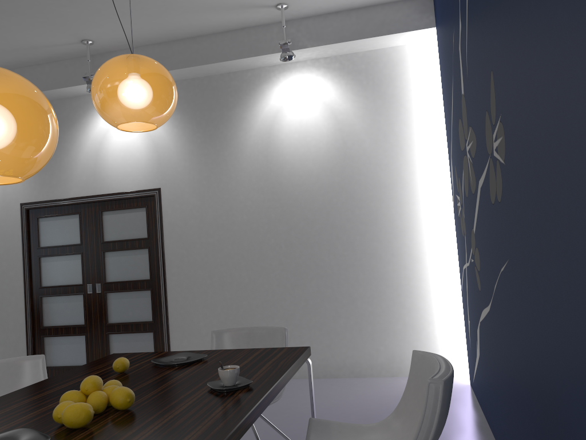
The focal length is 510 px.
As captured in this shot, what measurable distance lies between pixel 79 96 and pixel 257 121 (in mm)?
2126

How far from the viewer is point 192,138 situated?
5.42 metres

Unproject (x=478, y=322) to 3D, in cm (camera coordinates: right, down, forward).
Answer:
(127, 70, 348)

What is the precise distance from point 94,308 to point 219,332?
288 cm

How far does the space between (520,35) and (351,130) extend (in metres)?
3.35

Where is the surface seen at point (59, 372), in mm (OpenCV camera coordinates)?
(-2604, 1703, 5667)

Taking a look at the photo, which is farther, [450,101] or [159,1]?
[159,1]

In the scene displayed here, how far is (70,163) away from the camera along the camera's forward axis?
573cm

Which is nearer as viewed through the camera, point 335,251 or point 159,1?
point 159,1

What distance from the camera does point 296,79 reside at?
5.20 meters

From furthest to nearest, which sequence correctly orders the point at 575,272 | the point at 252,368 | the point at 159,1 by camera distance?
the point at 159,1 > the point at 252,368 > the point at 575,272

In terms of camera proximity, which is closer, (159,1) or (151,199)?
(159,1)

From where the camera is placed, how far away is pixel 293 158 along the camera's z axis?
5.17 m

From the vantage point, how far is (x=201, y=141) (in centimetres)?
540

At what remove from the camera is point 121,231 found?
18.4 feet

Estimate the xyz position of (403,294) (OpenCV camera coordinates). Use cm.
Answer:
(106, 71, 487)

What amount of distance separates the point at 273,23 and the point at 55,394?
13.1 ft

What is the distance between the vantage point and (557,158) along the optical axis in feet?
4.72

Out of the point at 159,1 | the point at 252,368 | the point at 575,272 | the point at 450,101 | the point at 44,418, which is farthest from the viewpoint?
the point at 159,1

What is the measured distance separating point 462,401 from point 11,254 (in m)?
5.04

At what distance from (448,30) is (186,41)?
2675 millimetres

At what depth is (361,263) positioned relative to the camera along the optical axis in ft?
16.3

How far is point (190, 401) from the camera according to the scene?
1.76 metres
